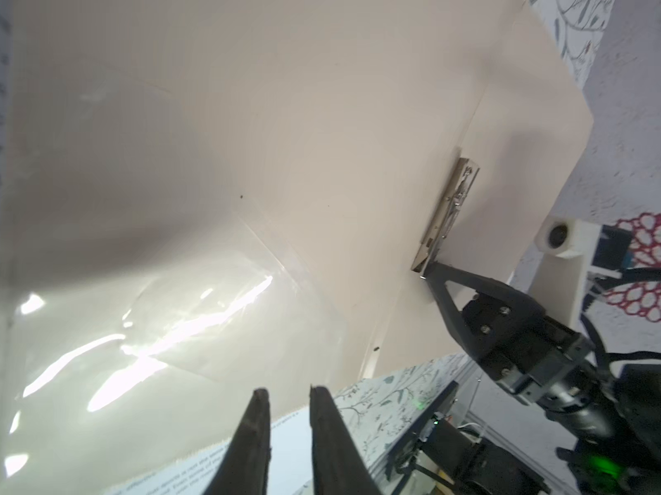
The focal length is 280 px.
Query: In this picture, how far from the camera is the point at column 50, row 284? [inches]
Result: around 3 inches
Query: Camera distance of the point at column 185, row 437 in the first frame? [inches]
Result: around 6 inches
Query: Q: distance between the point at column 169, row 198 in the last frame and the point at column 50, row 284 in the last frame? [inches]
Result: around 2 inches
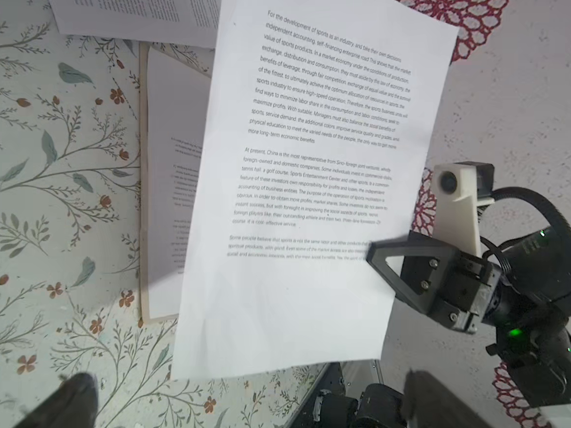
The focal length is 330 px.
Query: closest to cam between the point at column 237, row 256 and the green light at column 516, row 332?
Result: the point at column 237, row 256
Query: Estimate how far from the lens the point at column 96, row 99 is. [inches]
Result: around 12 inches
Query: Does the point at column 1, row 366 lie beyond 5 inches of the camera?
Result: yes
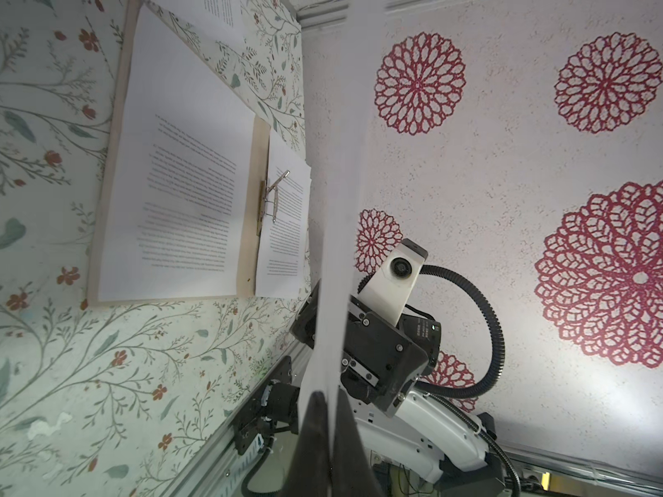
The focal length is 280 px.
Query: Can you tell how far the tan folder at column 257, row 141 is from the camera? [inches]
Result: around 20 inches
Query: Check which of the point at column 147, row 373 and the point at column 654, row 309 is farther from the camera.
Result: the point at column 654, row 309
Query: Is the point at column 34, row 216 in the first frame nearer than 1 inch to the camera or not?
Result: no
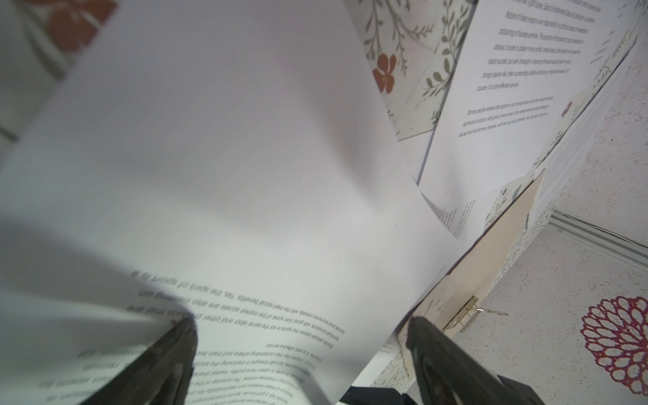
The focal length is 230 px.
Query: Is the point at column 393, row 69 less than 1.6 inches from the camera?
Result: no
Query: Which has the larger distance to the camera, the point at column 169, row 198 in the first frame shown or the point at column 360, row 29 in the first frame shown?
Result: the point at column 360, row 29 in the first frame shown
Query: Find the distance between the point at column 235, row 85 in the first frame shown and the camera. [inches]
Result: around 4 inches
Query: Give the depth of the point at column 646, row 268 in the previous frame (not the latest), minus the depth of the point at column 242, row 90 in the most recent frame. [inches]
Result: 21 inches
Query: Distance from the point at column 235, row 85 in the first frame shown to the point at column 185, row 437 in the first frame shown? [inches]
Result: around 7 inches
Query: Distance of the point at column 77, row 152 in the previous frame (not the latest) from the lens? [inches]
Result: around 10 inches
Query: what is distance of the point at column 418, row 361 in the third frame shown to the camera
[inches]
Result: around 10 inches
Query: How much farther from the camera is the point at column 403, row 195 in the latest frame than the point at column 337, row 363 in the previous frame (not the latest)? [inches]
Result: 2 inches
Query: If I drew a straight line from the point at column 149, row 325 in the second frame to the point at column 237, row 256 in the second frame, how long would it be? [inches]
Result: around 6 inches
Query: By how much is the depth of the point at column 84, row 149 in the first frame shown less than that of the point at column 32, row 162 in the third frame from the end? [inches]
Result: 7 inches
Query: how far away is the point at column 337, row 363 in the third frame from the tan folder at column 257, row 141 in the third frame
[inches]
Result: around 20 inches
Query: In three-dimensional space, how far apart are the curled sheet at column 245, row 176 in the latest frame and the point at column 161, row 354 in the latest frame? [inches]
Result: around 2 inches
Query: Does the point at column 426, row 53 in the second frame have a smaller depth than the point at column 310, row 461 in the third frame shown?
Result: no
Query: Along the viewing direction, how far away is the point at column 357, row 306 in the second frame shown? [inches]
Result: around 12 inches
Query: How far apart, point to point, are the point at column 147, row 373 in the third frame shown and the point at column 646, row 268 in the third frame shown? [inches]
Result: around 36 inches
